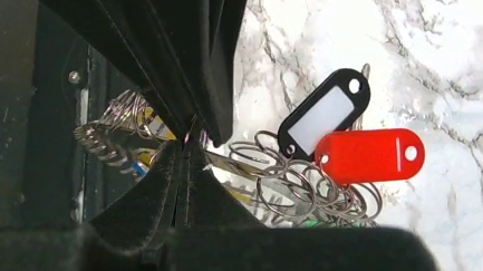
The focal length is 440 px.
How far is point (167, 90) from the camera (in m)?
0.128
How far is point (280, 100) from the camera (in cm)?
35.5
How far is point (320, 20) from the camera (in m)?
0.367
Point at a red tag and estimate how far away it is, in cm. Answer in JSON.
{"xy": [382, 154], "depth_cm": 18.3}
